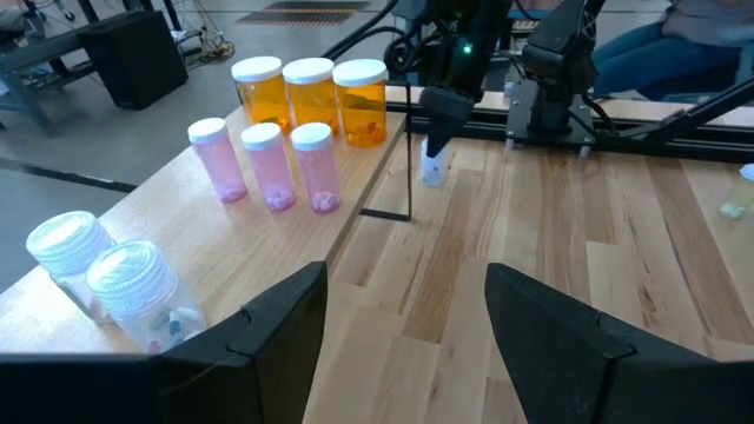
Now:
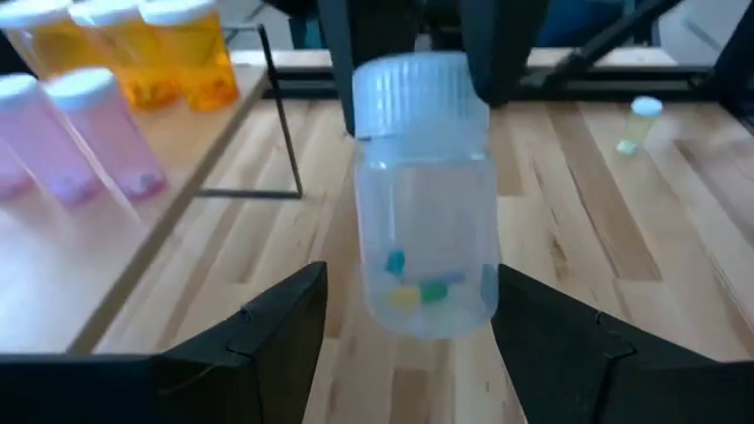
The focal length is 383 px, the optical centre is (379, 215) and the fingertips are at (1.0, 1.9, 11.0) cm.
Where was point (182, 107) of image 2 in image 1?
[342, 143]
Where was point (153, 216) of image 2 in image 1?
[335, 227]
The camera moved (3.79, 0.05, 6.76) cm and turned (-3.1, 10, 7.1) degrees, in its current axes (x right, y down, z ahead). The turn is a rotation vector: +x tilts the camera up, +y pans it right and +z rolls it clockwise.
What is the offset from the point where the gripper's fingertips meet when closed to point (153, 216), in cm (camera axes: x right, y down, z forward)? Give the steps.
In image 1: (335, 227)
Lens distortion: small
With the camera's turn undone = (335, 227) rotated by (3.1, -10, -7.1) degrees = (266, 216)
Shift in x = 266 - 153 = 113 px
Pixels from centre = 266 - 379 = -113 px
Depth = (focal length * move right - pixels from centre * move ahead) / shift = (383 * 3.79 - (-113) * 6.76) / 113 = (1451.57 - (-763.88)) / 113 = 2215.45 / 113 = 19.6 cm
Right of the camera = (x - centre x) * depth / focal length = (153 - 379) * 19.6 / 383 = -11.6 cm
Down from the camera = (y - centre y) * depth / focal length = (216 - 215) * 19.6 / 383 = 0.1 cm
Offset = (right, down, depth) - fingertips = (-11.6, 0.1, 19.6) - (1.0, 1.9, 11.0) = (-12.6, -1.8, 8.6) cm
Would closing now pinch that exact spot? no
